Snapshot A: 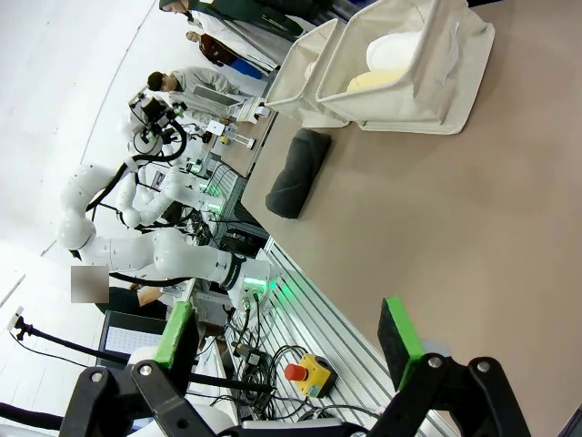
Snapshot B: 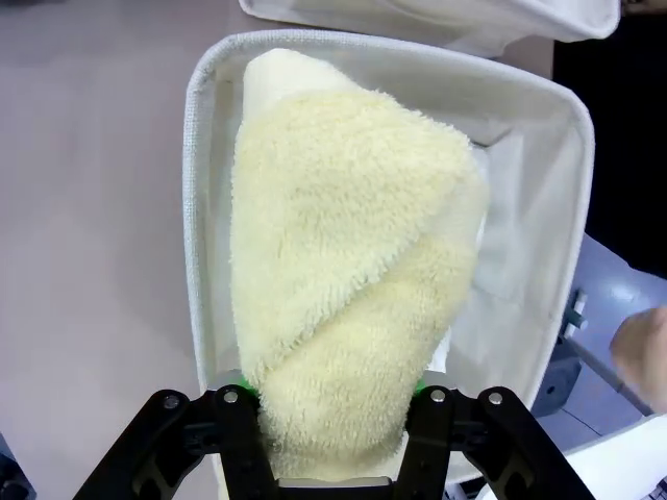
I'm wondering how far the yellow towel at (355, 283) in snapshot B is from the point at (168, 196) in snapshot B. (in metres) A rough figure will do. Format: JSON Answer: {"answer_m": 0.22}
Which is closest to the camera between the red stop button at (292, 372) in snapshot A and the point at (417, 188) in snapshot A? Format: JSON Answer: {"answer": "point at (417, 188) in snapshot A"}
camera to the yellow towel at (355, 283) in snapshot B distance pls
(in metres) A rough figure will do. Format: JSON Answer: {"answer_m": 0.10}
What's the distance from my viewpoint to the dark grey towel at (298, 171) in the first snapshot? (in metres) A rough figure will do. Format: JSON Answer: {"answer_m": 0.73}
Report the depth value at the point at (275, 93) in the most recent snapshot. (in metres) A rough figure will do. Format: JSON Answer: {"answer_m": 0.10}
